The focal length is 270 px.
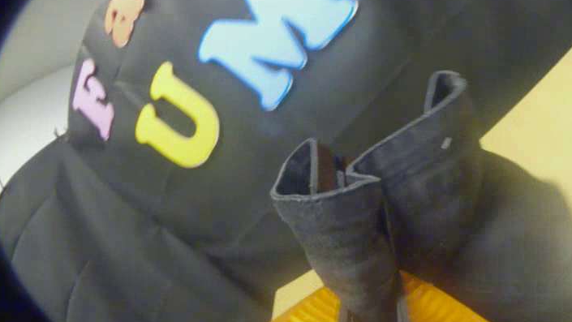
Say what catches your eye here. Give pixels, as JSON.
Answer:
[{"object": "jeans", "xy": [376, 207]}]

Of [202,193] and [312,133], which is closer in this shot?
[312,133]

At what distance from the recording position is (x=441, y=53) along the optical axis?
405mm

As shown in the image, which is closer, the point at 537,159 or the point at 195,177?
the point at 537,159

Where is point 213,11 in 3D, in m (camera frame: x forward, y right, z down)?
(0.477, -0.191, -0.360)

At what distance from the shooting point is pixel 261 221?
68.0 cm

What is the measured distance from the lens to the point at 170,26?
1.690 feet

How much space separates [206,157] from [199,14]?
1.261ft

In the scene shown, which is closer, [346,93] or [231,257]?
[346,93]

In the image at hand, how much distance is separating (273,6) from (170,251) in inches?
34.64

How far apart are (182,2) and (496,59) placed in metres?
0.740

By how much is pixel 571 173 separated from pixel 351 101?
40.7cm

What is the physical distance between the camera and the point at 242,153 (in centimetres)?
59.9

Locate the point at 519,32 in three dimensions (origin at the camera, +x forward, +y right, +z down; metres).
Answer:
(0.330, 0.483, -0.340)

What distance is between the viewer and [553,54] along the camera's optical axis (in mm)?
316

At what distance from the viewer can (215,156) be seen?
624 millimetres

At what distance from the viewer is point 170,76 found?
57.0 centimetres

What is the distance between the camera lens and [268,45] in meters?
0.479
